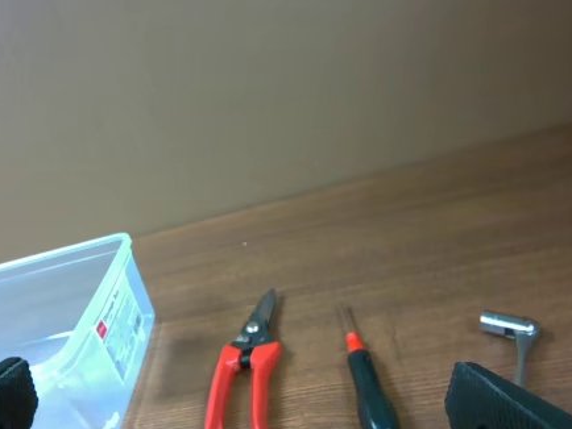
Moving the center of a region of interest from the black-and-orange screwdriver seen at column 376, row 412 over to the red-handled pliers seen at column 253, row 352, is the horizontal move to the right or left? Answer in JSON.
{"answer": "left"}
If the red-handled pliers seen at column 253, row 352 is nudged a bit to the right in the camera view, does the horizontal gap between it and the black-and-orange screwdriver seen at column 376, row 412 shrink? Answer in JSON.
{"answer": "yes"}
